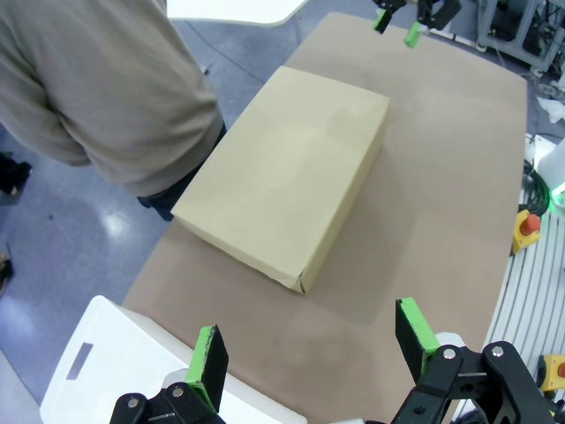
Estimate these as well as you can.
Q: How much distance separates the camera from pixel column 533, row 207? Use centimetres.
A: about 59.4 centimetres
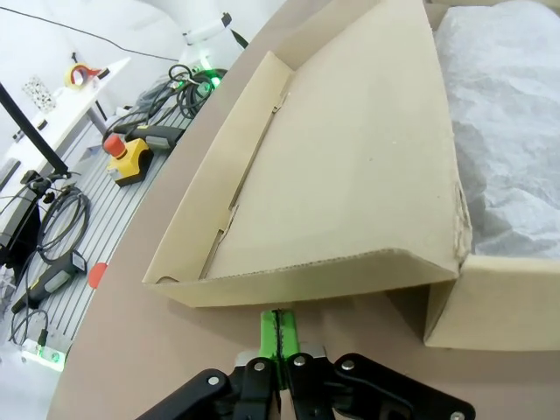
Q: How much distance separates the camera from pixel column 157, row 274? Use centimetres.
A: about 20.5 centimetres
